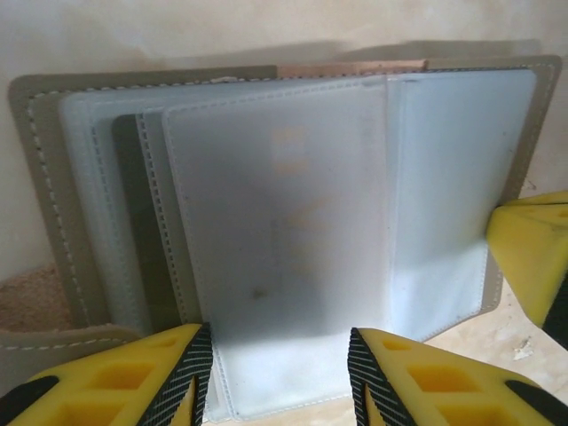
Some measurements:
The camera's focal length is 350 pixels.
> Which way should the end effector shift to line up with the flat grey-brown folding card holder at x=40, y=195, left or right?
left
